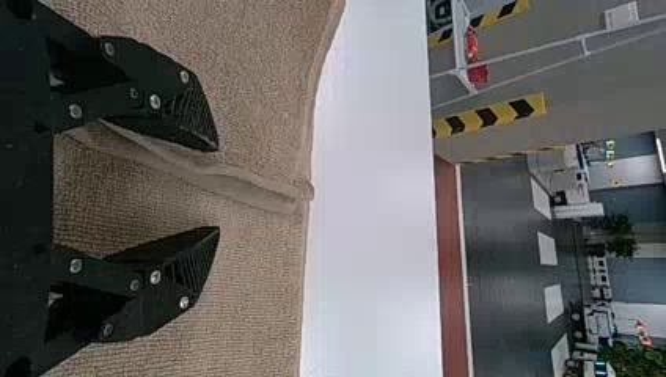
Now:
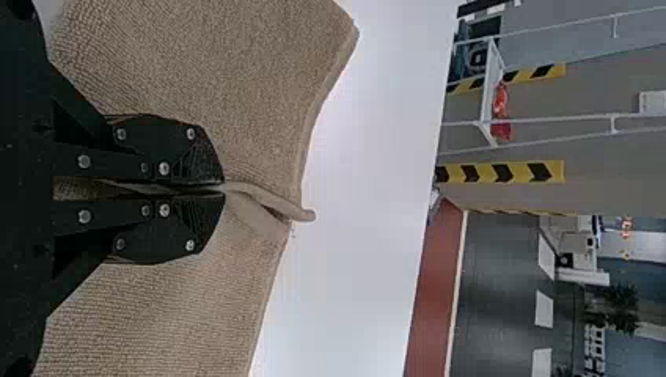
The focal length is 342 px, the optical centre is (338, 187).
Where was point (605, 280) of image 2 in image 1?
[599, 210]
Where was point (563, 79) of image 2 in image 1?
[528, 12]
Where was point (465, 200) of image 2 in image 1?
[455, 153]
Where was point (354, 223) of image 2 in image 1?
[367, 135]
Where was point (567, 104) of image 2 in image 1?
[537, 37]
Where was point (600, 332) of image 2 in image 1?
[602, 261]
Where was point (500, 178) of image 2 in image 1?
[485, 122]
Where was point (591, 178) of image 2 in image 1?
[572, 104]
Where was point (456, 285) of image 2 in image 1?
[461, 242]
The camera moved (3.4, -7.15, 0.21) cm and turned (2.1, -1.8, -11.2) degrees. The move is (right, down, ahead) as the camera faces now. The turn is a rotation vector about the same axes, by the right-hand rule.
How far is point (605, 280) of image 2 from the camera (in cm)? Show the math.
Match in image 1: (599, 210)
Lens distortion: small
With the camera's turn undone = (599, 210) rotated by (-2.1, 1.8, 11.2) degrees = (607, 276)
Parallax in y = 276 - 280 = -4 px, too small to triangulate
Depth ≈ 707.8 cm
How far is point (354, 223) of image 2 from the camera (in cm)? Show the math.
Match in image 1: (367, 135)
Lens distortion: small
With the camera's turn undone = (367, 135) rotated by (-2.1, 1.8, 11.2) degrees = (386, 155)
Parallax in y = 155 - 223 = -68 px
Pixels from centre = 155 - 187 = -32 px
Depth = (focal length × move down - pixels from centre × move ahead) / parallax = (342 × (-7.15) - (-32) × 0.21) / (-68) = (-2445.3 - (-6.72)) / (-68) = -2438.58 / (-68) = 35.9 cm
